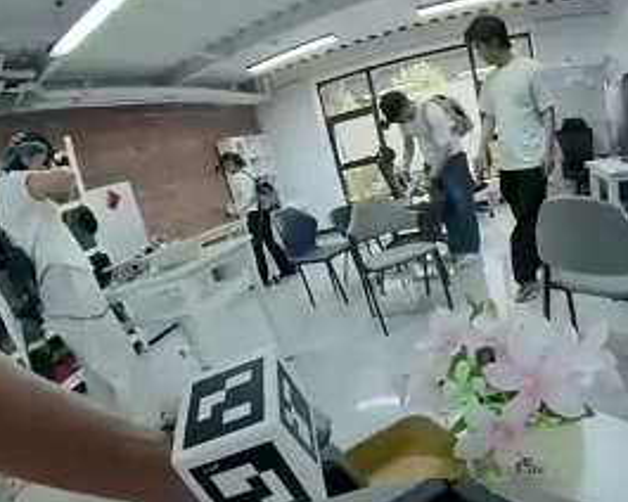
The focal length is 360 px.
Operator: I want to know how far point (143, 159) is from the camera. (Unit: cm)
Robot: 490.0 centimeters.
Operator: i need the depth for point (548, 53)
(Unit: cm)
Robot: 401.5 centimeters.
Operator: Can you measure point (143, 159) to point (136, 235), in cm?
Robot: 146.5 centimeters.
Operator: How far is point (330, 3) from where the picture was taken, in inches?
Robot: 148.0 inches.
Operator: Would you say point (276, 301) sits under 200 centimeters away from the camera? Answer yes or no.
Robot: No.
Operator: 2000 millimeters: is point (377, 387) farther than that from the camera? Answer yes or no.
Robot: No.
